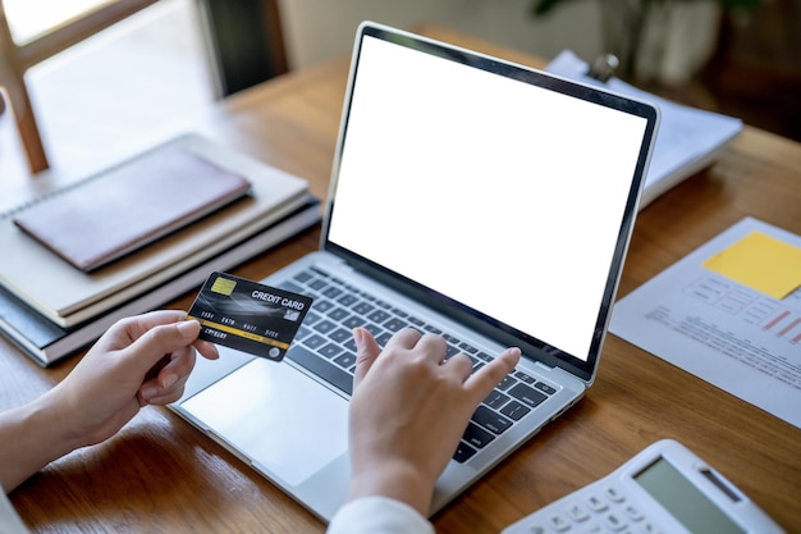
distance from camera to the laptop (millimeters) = 1043
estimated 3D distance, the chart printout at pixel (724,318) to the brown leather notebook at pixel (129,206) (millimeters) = 508
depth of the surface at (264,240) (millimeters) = 1170
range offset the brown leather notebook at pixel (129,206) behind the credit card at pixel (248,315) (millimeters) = 180
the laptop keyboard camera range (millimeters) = 1055
